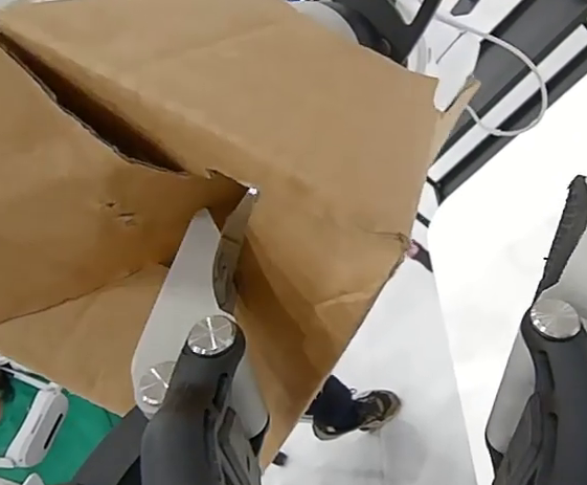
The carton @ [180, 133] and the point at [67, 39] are 31 millimeters apart.
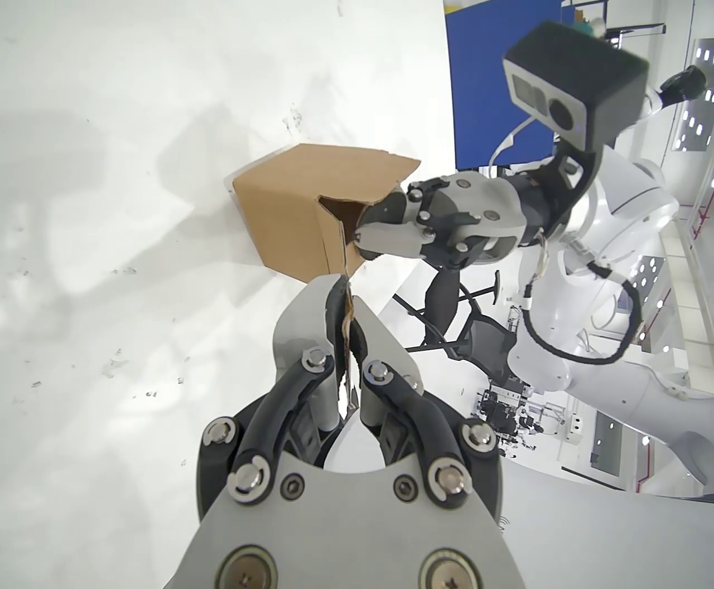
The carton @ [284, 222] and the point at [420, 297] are 2186 millimeters apart.
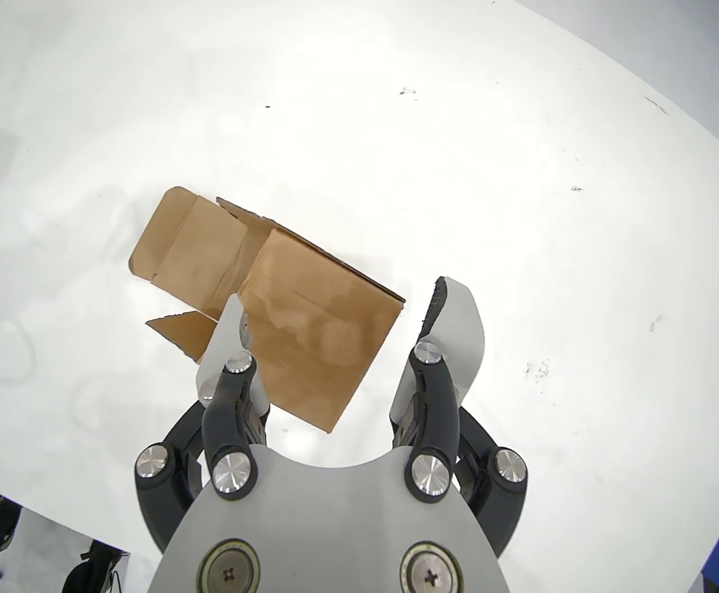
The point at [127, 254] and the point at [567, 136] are 393 millimeters apart.
